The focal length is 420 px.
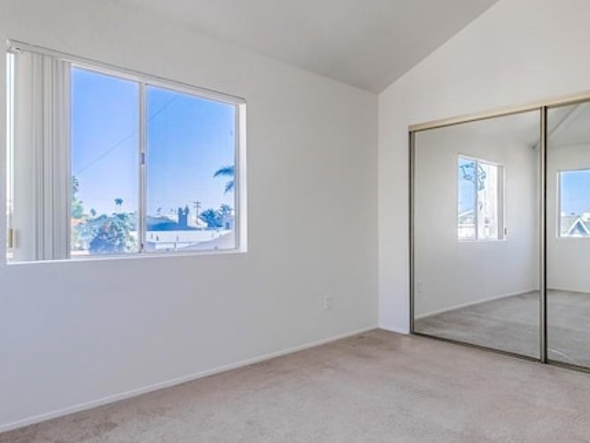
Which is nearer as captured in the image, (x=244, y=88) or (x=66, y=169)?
(x=66, y=169)

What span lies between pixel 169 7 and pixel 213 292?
2.03 metres

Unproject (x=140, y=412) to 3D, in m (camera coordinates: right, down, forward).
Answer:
(-0.93, 1.16, 2.66)

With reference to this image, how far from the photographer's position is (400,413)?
2.50m

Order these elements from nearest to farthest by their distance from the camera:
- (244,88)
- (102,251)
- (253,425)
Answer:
(253,425)
(102,251)
(244,88)

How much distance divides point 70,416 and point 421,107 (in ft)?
12.5

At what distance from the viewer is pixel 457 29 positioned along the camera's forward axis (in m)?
3.83

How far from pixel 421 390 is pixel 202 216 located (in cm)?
204

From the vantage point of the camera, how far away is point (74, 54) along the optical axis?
2700 mm

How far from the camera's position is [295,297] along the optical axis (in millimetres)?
3835

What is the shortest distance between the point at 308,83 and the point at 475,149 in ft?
6.64

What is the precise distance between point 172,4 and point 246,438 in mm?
2736

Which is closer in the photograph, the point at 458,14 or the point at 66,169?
the point at 66,169

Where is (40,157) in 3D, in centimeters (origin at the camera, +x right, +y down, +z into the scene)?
(-148, -38, 263)

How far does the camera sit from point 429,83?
4121 mm

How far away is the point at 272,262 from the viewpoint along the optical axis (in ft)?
12.1

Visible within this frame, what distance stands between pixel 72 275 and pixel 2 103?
103cm

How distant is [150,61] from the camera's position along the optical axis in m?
3.00

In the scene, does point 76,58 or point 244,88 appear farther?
point 244,88

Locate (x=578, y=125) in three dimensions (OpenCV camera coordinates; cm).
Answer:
(259, -87, 368)

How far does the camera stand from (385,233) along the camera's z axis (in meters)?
4.56

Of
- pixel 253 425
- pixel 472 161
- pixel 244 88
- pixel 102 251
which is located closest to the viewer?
pixel 253 425

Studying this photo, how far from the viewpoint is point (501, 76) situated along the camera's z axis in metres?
3.59
